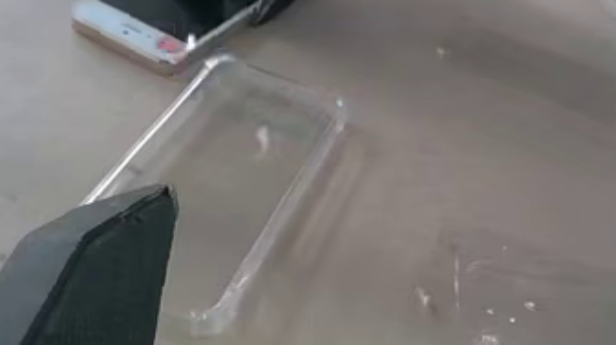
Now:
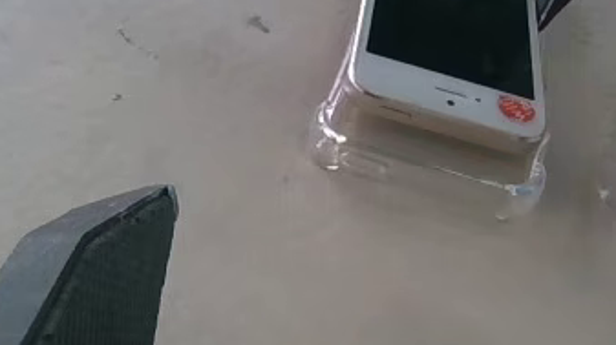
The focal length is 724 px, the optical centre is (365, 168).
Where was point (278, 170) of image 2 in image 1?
hidden
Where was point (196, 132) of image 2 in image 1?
hidden
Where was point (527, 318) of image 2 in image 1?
out of view
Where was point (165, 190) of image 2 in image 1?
on the gripper
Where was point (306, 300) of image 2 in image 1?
out of view
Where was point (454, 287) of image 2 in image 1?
out of view
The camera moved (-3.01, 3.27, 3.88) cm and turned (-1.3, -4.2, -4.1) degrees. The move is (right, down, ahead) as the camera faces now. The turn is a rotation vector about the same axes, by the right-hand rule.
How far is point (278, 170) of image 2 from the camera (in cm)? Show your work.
In image 1: hidden, so can't triangulate
Depth ≈ 17.9 cm
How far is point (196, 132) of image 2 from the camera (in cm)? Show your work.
In image 1: hidden, so can't triangulate
Depth ≈ 18.2 cm
